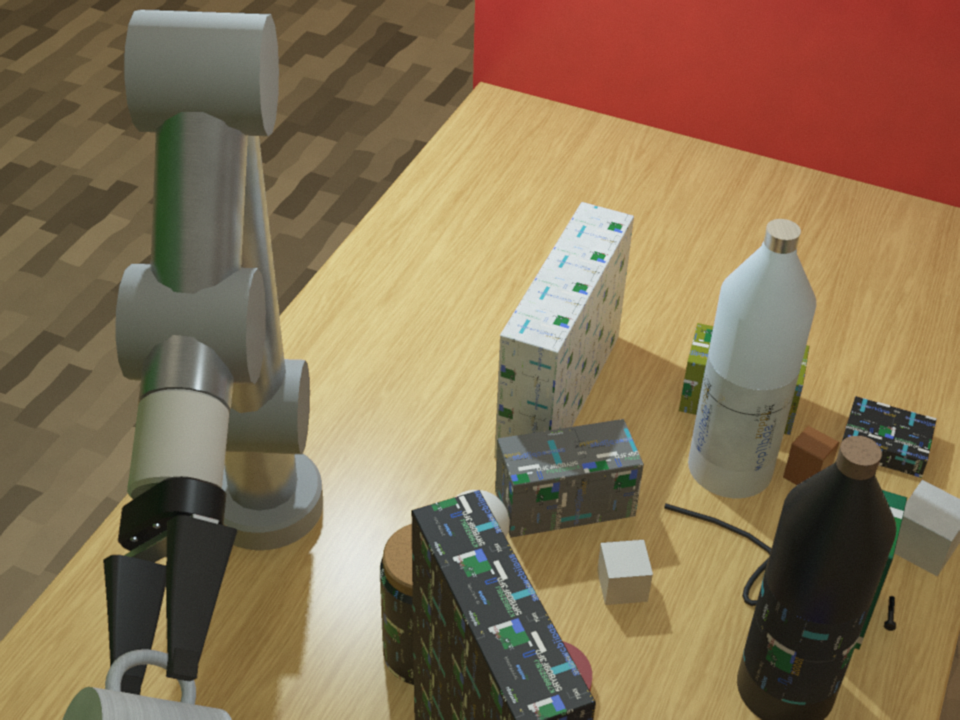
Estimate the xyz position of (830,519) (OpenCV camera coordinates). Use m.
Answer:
(0.264, 0.120, 1.023)

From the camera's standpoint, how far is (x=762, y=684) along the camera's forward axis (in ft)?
3.824

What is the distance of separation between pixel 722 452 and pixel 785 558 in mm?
285

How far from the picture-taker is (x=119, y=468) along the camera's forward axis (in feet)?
8.010

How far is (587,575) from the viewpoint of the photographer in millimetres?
1304

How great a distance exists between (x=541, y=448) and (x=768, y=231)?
0.304 m

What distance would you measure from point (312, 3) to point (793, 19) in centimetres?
224.1

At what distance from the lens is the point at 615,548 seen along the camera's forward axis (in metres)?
1.276

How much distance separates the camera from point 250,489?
50.71 inches

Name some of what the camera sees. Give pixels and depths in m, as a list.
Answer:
- cube [929, 528]: 1.286 m
- box [568, 477]: 1.292 m

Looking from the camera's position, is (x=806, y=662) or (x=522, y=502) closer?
(x=806, y=662)

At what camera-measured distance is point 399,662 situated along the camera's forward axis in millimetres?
1189

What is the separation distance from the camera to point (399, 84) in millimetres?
3400

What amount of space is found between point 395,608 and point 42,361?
1.704 meters

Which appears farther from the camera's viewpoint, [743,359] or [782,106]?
[782,106]

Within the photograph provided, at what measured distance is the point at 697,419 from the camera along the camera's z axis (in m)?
1.363

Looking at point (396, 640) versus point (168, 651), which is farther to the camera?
point (396, 640)

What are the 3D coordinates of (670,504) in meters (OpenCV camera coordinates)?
(0.192, 0.145, 1.365)
